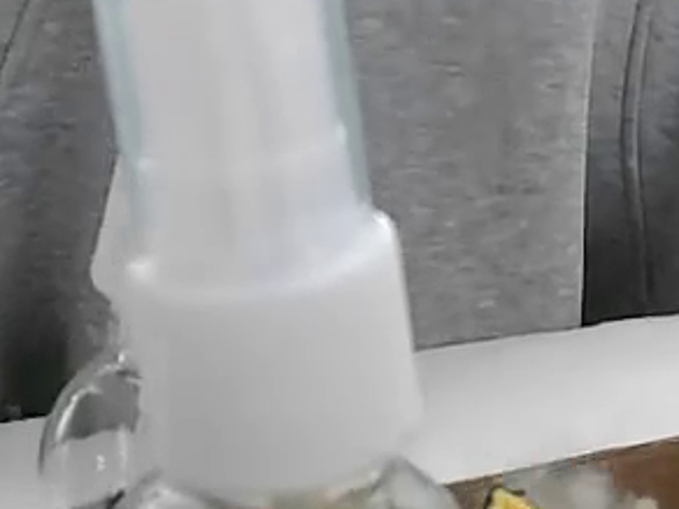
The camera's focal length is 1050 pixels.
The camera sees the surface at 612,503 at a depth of 22.5 cm.
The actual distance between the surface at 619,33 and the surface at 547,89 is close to 4.3 cm.
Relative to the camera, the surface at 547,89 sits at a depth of 37.3 cm.
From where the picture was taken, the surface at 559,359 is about 37.9 cm away.
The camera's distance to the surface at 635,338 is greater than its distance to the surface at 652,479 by 16.9 cm.
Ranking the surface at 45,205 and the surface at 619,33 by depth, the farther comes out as the surface at 619,33.
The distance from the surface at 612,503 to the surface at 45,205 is 20.6 cm.
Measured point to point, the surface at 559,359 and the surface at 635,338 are 3.4 cm apart.
